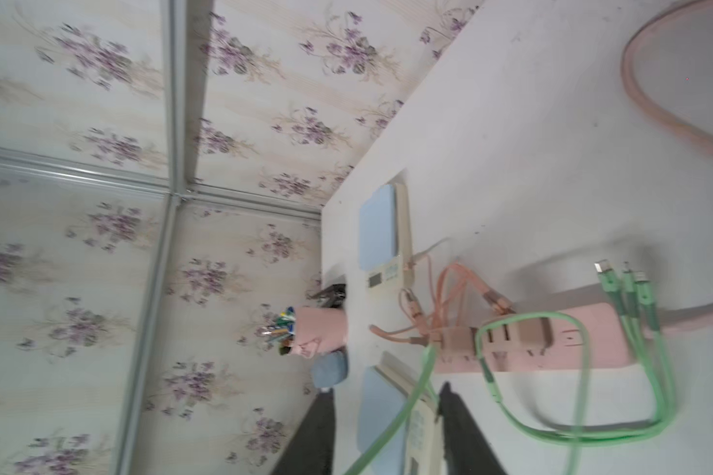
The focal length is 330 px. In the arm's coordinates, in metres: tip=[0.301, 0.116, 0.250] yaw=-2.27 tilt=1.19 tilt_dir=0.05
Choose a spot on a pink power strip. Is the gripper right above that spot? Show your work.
Pink power strip: pixel (514, 350)
Where the gripper would land: (710, 368)
Error right in the image ≈ -0.129 m
Error up in the image ≈ 0.004 m
Image right, in the arm's axes = (cos(yaw), sin(yaw)) = (cos(-2.27), sin(-2.27)) = (-0.644, -0.765)
Image up, in the arm's axes = (-sin(yaw), cos(yaw)) = (0.765, -0.644)
Move = error right · image right + error up · image up = -0.129 · (-0.644, -0.765) + 0.004 · (0.765, -0.644) = (0.086, 0.096) m
New position = tip + move = (0.301, 0.116) + (0.086, 0.096) = (0.387, 0.212) m
Distance to move = √(0.086² + 0.096²) = 0.129 m
Lined up (within 0.02 m)? 0.129 ≥ 0.02, so no
